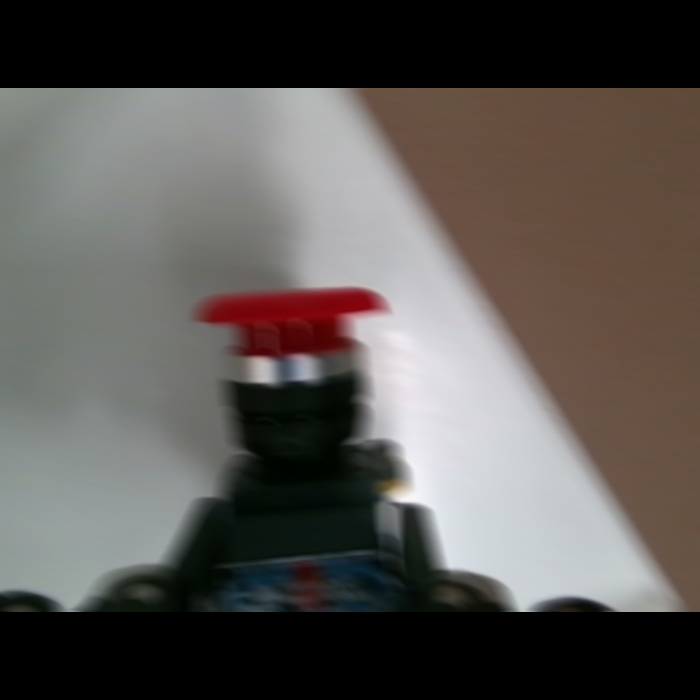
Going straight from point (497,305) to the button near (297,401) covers 0.233 meters.
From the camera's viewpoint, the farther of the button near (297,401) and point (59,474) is point (59,474).
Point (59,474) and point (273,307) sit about 0.105 meters from each other.
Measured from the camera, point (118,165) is 0.198 meters away.
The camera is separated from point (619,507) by 0.364 meters.
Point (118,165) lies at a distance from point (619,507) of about 0.304 meters.
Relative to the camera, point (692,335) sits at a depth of 0.362 meters.
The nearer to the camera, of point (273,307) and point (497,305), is point (273,307).
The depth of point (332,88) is 0.204 meters.
